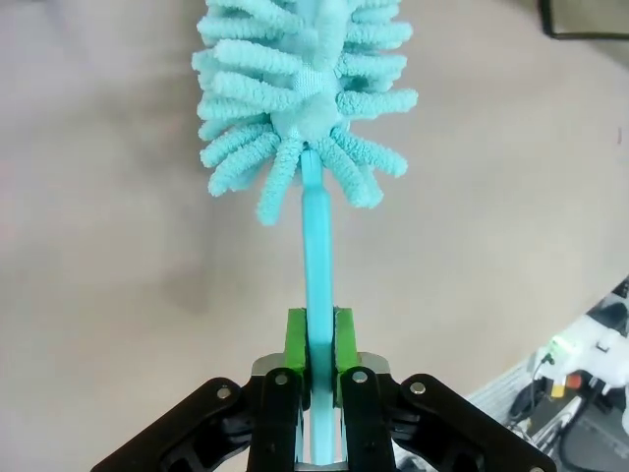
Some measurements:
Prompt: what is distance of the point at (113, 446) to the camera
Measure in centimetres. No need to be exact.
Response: 21

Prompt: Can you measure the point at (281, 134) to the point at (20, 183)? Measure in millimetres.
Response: 143

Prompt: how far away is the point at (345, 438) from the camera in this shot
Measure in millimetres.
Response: 84

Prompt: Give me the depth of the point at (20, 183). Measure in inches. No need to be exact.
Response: 5

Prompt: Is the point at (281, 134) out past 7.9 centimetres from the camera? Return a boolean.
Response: true

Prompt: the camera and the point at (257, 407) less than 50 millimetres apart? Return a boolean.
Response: false

